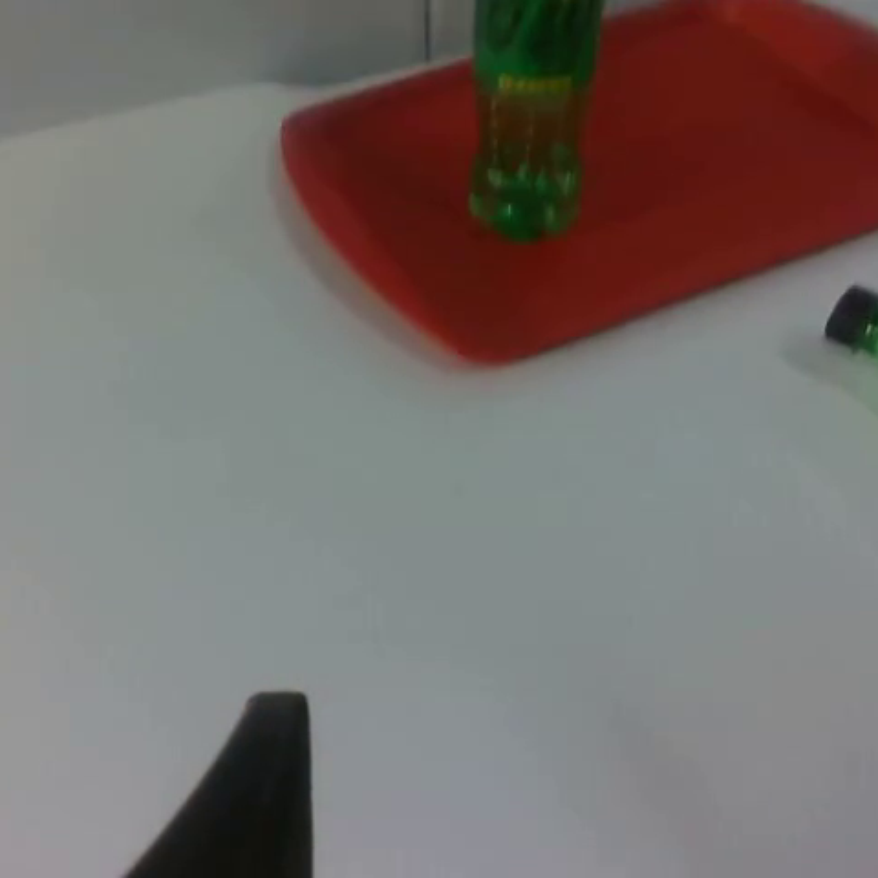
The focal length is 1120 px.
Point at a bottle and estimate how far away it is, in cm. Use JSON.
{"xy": [535, 44], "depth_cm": 53.5}
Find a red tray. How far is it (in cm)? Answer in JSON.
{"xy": [754, 138], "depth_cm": 68.5}
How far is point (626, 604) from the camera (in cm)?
46.8
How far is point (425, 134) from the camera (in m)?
0.707
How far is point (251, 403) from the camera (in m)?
0.560
